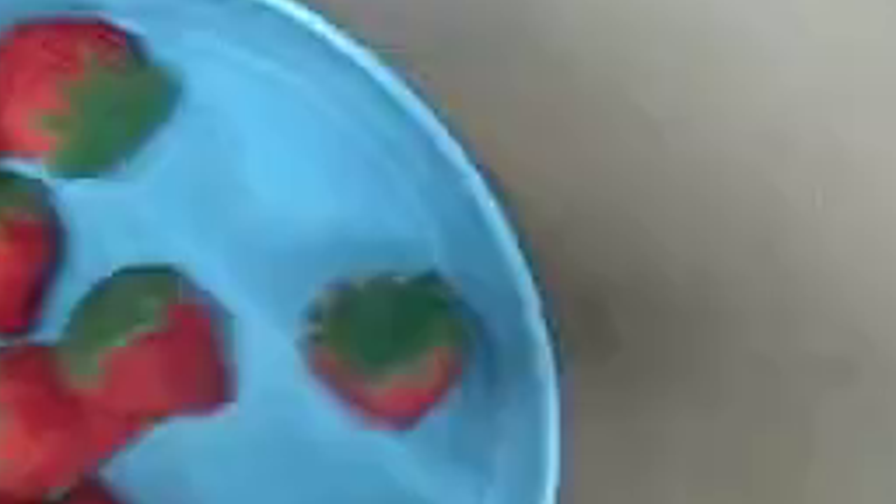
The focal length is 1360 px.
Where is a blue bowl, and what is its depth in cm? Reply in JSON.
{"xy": [302, 169], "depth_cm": 28.3}
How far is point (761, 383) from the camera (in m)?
0.29
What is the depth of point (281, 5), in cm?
25.4
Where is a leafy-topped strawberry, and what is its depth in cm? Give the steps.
Location: (390, 334)
Opposite edges: (309, 350), (467, 350)
Apparent size = 467 − 309 = 158 px
Real size ≈ 3.1 cm
Distance from the camera = focal length × real size ÷ apparent size = 1360 × 3.1 ÷ 158 = 26.7 cm
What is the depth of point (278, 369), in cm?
29.2
